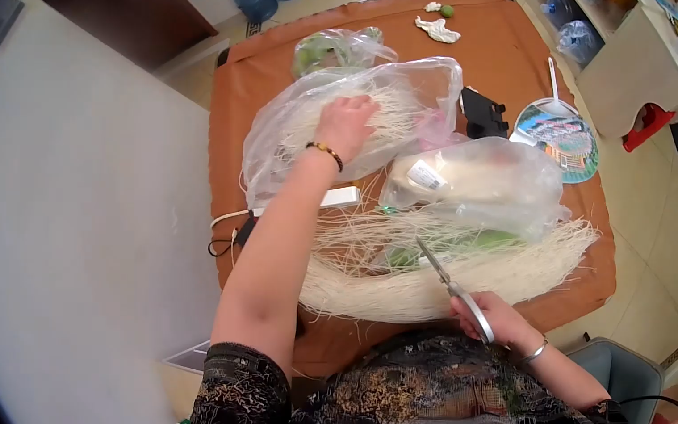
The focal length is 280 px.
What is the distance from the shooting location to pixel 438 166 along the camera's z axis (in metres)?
0.445

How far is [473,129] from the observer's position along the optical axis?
1.702 feet

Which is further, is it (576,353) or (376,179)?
(576,353)

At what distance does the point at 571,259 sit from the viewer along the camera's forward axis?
386 mm

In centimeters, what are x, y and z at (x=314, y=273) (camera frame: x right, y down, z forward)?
(-4.7, 11.6, 51.6)

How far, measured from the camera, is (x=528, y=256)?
0.394 m

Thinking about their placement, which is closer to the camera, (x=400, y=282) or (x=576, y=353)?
(x=400, y=282)

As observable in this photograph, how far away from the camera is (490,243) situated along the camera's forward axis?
0.434 metres

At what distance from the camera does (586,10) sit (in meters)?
0.645

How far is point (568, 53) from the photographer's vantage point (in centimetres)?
95.7

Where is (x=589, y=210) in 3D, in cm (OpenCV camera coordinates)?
(54.6, 0.4, 41.9)

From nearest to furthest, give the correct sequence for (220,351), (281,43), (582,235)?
(220,351) < (582,235) < (281,43)

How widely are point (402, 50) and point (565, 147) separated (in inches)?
18.34

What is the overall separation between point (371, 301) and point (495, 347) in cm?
22.6

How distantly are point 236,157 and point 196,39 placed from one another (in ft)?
7.412

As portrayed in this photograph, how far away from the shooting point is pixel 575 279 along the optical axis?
0.410 meters

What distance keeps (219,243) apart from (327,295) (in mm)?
338

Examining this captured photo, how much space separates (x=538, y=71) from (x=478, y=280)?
530mm

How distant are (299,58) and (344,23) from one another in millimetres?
178

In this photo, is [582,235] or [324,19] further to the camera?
[324,19]

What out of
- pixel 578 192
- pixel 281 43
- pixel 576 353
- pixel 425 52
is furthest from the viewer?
pixel 576 353

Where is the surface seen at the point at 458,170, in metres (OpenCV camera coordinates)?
(0.203, -0.070, 0.436)

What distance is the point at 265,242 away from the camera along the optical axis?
0.297 metres
